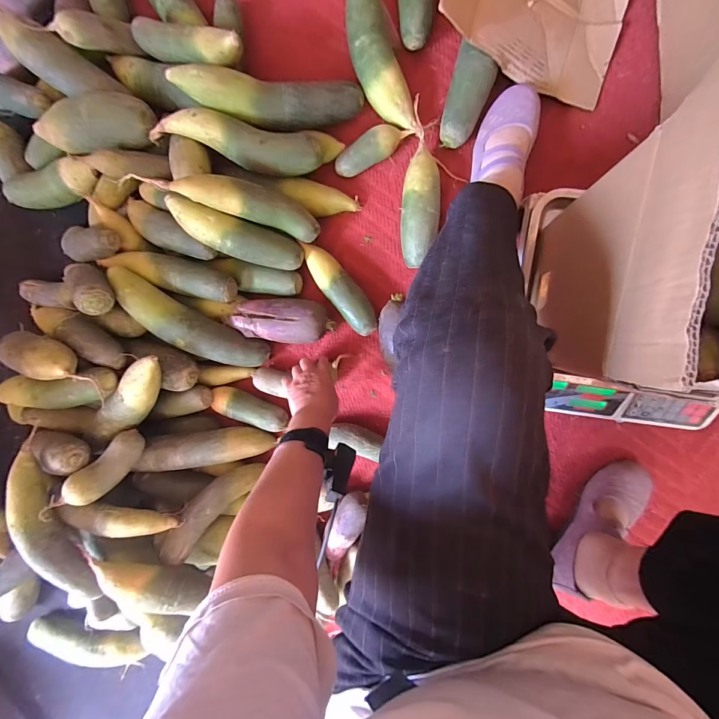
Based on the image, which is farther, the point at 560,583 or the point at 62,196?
the point at 62,196

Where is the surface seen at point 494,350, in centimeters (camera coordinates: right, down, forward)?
(8.3, -0.5, 21.5)

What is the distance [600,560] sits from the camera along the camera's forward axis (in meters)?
0.50

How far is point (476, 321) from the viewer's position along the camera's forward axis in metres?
0.22

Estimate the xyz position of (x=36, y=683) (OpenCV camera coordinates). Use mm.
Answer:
(-737, 740, 801)

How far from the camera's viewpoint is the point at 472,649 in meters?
0.28

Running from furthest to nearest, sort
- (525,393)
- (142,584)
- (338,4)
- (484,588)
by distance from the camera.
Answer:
(338,4) → (142,584) → (484,588) → (525,393)

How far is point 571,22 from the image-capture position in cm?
54.0

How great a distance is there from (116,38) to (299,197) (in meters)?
0.40

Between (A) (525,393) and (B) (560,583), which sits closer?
(A) (525,393)

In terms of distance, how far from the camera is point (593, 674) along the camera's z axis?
0.862 feet

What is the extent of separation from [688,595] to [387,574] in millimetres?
336

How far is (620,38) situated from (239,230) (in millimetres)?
661

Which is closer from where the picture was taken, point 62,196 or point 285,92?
point 285,92

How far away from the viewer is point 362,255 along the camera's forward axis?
0.63m

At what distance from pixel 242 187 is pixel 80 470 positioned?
48.3 cm

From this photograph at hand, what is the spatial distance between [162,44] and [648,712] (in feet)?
3.10

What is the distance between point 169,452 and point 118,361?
170 mm

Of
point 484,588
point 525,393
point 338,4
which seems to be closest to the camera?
point 525,393

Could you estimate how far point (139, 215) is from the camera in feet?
1.87

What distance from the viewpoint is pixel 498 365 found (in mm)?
214

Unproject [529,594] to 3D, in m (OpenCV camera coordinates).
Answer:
(0.138, 0.191, 0.286)

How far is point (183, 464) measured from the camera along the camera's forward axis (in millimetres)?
602
